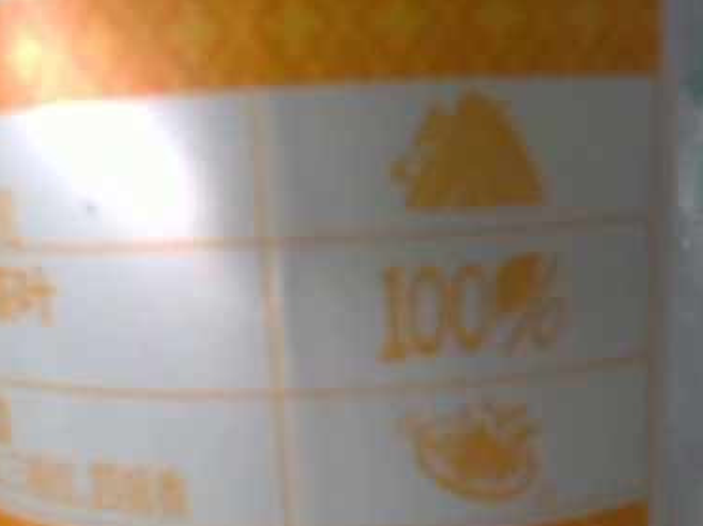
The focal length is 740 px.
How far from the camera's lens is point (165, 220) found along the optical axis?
1.73 inches

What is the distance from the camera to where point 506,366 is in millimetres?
45

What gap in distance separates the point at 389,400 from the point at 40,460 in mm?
23

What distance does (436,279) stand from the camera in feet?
0.146

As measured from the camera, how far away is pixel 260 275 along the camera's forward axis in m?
0.044

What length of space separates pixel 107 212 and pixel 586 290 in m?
0.030

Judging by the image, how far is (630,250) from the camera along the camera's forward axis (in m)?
0.049

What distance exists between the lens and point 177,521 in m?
0.044

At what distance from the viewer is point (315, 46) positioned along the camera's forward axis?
0.142 feet

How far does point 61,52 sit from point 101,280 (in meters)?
0.014

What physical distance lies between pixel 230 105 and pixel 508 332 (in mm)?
21

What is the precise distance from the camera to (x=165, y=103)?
0.044 metres

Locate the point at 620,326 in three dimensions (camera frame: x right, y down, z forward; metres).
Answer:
(0.018, 0.004, 0.049)

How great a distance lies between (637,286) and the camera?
0.162 feet

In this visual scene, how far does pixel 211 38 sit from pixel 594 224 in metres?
0.026

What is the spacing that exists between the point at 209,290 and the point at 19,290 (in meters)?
0.013

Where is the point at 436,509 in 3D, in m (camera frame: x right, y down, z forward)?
(0.005, 0.015, 0.045)

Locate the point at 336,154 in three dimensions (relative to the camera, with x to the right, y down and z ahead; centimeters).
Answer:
(-0.1, -0.6, 4.4)
